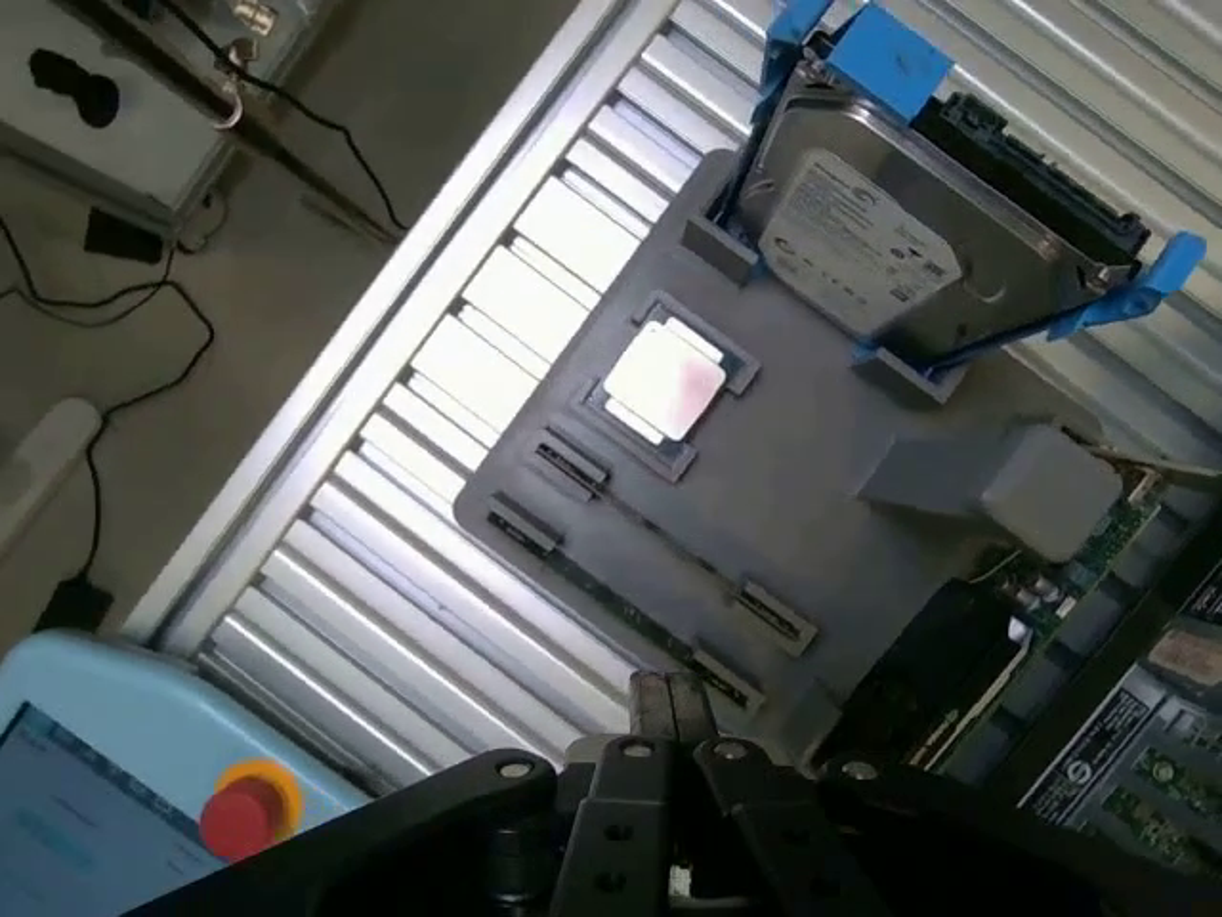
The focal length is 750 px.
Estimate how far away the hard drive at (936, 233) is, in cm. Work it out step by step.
Actual span ≈ 9.9 cm
Opposite edges: (777, 114), (1048, 318)
Span in pixels = √((1048 - 777)² + (318 - 114)²) = 339 px
Distance = focal length · actual span / span in pixels = 750 · 9.9 / 339 = 21.9 cm
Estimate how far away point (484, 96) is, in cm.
116.2
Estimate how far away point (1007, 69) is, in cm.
33.9
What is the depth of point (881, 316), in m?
0.289
